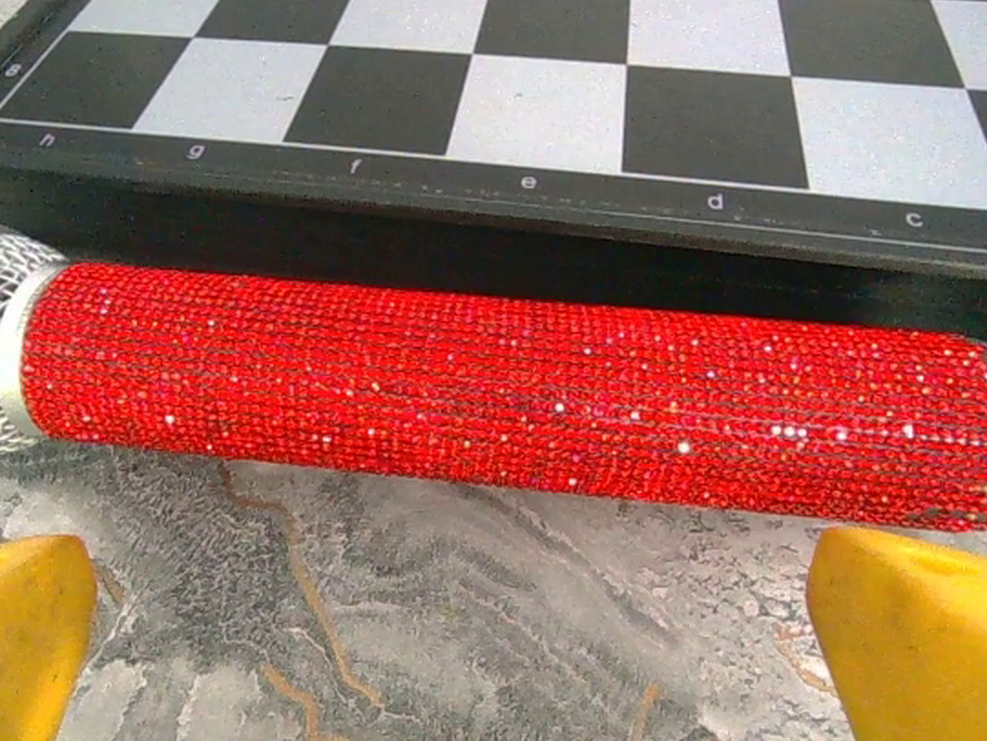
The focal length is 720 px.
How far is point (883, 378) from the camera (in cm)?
12.7
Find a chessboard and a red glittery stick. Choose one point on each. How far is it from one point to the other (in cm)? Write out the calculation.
Chessboard: pixel (745, 61), depth ≈ 18.0 cm
Red glittery stick: pixel (675, 407), depth ≈ 12.6 cm
Offset across the image ≈ 8.7 cm
Depth offset = 18.0 − 12.6 = 5.4 cm
Straight-line distance = √(offset across the image² + depth offset²) = √(8.7² + 5.4²) = 10.2 cm
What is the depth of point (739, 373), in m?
0.128
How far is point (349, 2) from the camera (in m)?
0.207
